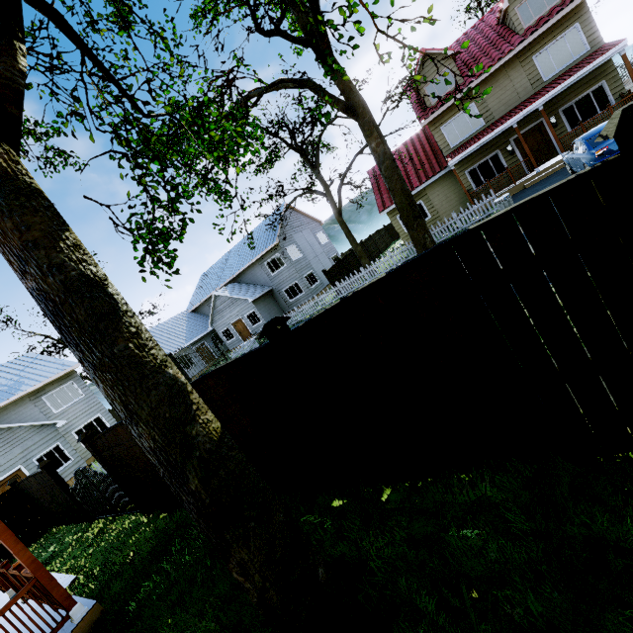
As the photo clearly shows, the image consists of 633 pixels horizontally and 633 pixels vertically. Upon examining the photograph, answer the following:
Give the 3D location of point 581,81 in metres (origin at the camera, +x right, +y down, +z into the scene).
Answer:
(13.39, -11.89, 16.02)

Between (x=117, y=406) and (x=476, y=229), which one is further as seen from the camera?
(x=476, y=229)

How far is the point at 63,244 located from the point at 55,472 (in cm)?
1098

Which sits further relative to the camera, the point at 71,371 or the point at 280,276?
the point at 280,276

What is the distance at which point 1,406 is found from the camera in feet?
62.7

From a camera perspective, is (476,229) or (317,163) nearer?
(476,229)

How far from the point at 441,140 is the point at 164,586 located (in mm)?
22992

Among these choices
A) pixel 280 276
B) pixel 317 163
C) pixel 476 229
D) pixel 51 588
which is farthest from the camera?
pixel 280 276

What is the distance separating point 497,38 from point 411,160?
732 cm

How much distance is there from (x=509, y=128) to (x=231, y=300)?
23.6m

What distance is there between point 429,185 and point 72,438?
29475mm

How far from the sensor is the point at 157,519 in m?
7.32

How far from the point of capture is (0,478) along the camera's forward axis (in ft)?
53.0

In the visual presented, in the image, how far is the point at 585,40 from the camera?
15.4 m

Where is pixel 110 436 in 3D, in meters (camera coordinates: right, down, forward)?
(-4.45, 2.60, 6.84)

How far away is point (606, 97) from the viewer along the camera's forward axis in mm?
15930

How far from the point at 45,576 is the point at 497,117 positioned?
80.6 feet

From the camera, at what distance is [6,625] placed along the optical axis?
611 cm

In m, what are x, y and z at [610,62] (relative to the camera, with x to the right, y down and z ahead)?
(14.30, -12.33, 15.38)

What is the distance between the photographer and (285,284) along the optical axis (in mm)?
29656

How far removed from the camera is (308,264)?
30.7 metres

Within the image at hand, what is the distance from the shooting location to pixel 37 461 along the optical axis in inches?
687

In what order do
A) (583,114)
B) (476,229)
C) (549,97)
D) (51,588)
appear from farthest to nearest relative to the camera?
(583,114), (549,97), (51,588), (476,229)
